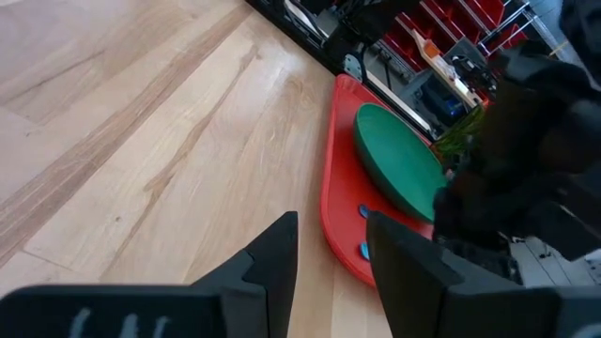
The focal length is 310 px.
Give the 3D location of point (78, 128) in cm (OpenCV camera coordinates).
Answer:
(-17.3, -3.2, 23.1)

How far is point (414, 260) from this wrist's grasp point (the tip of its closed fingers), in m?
0.043

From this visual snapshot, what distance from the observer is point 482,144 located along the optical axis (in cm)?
22.6

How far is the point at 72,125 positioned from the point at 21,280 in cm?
11.7

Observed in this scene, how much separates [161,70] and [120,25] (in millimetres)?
65

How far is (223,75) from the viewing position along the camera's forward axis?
0.389 meters

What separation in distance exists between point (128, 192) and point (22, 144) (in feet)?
0.234

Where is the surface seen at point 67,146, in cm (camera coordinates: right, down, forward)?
(-17.1, -1.7, 21.8)

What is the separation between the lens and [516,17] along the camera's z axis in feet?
11.756

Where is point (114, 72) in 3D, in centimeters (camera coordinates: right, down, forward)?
(-17.6, -9.1, 28.1)

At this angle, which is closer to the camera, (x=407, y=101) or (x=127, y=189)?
(x=127, y=189)

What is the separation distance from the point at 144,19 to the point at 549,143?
0.408 meters

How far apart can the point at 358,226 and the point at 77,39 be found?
354 mm

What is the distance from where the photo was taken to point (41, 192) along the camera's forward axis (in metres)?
0.193

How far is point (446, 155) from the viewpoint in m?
0.627

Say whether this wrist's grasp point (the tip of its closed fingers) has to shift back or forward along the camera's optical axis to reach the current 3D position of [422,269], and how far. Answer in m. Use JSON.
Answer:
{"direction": "back", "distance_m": 0.044}

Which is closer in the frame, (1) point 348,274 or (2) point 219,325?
(2) point 219,325

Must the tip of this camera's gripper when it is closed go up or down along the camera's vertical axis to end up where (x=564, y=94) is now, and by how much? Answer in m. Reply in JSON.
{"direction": "up", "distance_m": 0.064}

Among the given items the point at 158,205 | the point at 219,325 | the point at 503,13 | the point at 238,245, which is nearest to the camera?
the point at 219,325

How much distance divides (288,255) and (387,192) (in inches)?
14.79

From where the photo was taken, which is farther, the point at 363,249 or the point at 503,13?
the point at 503,13

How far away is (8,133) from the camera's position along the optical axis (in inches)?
7.86

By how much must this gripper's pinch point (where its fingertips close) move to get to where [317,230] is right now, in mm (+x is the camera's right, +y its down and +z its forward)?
(7, 48, 226)

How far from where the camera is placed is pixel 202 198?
0.266 metres

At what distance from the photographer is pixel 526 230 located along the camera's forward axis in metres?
0.238

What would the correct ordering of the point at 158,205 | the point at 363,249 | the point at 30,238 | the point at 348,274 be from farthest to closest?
1. the point at 363,249
2. the point at 348,274
3. the point at 158,205
4. the point at 30,238

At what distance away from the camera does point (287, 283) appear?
0.079m
